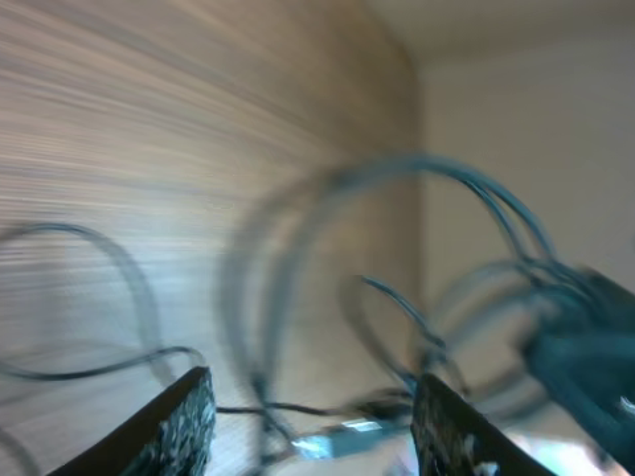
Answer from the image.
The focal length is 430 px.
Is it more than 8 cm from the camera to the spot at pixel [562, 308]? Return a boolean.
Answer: True
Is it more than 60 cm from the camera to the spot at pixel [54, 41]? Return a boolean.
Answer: False
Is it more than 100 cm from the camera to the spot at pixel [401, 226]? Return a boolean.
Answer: False
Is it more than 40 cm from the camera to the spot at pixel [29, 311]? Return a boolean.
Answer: False
